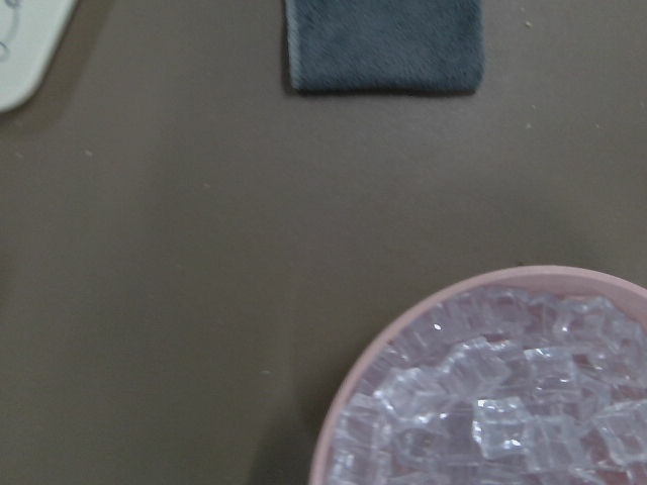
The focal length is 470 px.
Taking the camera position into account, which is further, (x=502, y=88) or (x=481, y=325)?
(x=502, y=88)

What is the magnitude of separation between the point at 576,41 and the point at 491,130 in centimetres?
8.4

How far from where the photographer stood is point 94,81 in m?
0.29

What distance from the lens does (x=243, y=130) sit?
11.61 inches

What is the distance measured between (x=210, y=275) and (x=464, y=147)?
18.1 centimetres

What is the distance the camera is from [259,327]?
0.954 feet

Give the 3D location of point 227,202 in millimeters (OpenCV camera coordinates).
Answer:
(-61, -24, 293)

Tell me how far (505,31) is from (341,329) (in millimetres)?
222

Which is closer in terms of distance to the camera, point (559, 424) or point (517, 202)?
point (559, 424)

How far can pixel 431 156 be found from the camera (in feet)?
0.99

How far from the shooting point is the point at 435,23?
0.30 m

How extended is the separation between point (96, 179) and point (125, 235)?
39 mm

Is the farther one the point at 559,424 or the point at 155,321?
the point at 155,321

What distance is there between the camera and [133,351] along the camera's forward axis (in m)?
0.29

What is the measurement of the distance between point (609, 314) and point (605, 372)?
32 mm

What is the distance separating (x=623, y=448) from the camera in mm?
236

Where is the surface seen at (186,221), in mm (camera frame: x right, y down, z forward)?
(-86, -12, 291)

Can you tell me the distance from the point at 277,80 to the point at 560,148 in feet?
0.62

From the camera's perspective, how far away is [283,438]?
0.948 feet

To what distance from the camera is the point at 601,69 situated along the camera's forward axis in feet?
1.01

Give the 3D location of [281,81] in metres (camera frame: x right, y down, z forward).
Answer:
(-0.027, -0.102, 0.297)
